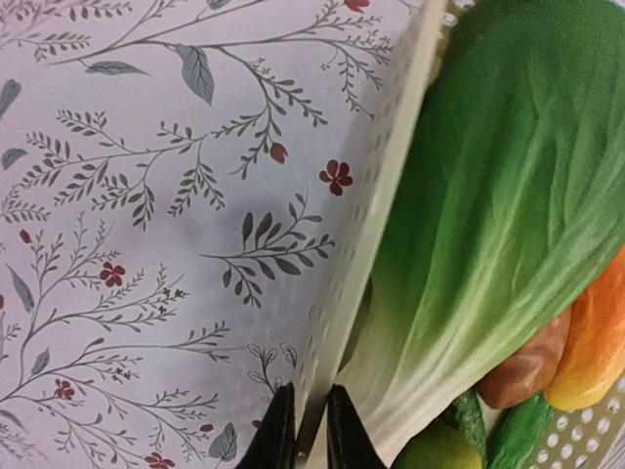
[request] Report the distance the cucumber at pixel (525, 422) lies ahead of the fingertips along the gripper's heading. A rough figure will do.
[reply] About 0.03 m.
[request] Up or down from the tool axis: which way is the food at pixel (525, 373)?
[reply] Down.
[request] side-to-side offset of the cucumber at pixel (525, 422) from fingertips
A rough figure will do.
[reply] 0.15 m right.
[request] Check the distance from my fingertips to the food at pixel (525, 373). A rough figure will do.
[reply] About 0.11 m.
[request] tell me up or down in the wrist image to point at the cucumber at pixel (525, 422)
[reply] Down.
